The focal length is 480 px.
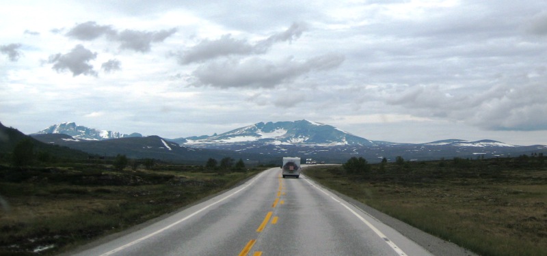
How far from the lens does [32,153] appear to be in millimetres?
75688

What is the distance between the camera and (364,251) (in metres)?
11.0

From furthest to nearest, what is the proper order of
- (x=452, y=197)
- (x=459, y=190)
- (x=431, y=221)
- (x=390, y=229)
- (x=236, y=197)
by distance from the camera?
(x=459, y=190) > (x=452, y=197) > (x=236, y=197) > (x=431, y=221) > (x=390, y=229)

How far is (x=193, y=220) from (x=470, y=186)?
44373 mm

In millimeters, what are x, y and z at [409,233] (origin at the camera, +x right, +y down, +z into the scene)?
(4146, 3216, 14602)

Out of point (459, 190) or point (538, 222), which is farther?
point (459, 190)

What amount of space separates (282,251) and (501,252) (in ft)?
17.3

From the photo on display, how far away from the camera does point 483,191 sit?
44500mm

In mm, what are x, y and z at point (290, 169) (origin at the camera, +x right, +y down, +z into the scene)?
(2162, 5383, 61688)

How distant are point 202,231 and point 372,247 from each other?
16.8ft

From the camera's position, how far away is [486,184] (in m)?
56.4

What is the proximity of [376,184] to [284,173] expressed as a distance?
12.2 meters

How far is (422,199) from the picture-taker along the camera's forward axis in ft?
116

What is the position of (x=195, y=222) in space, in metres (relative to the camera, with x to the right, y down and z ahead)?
(-2.69, 3.24, 16.42)

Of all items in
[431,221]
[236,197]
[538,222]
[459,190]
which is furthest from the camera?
[459,190]

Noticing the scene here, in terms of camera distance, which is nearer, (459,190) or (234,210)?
(234,210)

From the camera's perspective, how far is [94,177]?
55.0 meters

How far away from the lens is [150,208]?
23.8 meters

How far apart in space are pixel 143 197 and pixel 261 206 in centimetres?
1567

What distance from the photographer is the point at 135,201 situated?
30.8 meters

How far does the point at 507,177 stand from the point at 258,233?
6686 centimetres

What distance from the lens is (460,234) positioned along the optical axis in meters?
15.0
